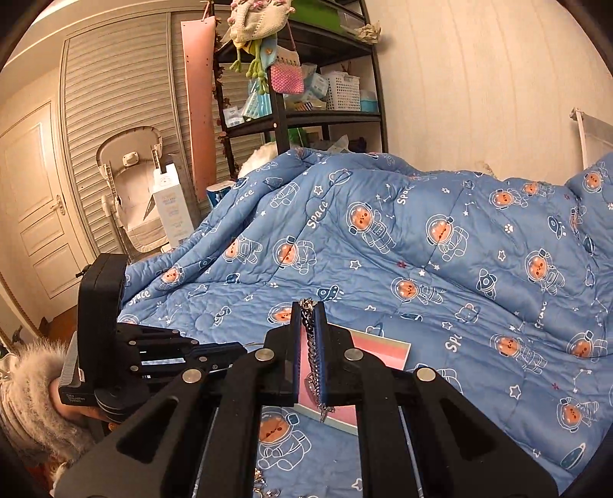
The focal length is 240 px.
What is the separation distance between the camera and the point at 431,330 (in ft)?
1.15

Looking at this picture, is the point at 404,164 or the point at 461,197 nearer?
the point at 461,197

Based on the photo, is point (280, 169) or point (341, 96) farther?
point (341, 96)

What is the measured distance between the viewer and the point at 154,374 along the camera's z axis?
0.13 metres

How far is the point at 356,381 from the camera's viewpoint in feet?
0.22

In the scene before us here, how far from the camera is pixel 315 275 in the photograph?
1.827 ft

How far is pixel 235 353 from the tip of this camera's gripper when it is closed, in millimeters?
116

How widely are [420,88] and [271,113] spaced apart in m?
0.87

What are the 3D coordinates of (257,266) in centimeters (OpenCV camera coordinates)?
(-12.1, 4.8, 57.8)

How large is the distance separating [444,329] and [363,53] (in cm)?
146.1

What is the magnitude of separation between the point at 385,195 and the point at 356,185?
77mm

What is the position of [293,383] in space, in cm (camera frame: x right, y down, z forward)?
(-0.4, 4.4, 6.7)

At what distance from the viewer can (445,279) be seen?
1.491ft

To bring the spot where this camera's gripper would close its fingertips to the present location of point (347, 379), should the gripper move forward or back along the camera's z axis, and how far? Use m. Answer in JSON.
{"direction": "back", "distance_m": 0.061}

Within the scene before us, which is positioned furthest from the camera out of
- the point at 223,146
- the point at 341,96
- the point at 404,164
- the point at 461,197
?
the point at 223,146

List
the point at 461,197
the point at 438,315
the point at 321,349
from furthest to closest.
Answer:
the point at 461,197, the point at 438,315, the point at 321,349

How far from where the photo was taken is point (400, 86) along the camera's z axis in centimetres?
104.5

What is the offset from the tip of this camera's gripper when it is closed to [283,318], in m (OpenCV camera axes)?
(-0.046, 0.108, 0.335)

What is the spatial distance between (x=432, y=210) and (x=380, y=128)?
101.9cm

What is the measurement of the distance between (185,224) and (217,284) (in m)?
0.35

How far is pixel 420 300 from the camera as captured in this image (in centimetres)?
44.5

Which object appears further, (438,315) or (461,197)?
(461,197)

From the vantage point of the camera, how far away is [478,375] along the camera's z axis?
24.7cm

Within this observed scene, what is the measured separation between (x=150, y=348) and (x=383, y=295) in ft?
1.43

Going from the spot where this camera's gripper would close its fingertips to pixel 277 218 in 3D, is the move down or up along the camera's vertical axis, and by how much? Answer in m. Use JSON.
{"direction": "up", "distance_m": 0.105}

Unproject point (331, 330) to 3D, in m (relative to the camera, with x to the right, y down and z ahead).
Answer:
(0.011, 0.035, 0.095)

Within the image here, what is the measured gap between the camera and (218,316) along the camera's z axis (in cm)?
48.3
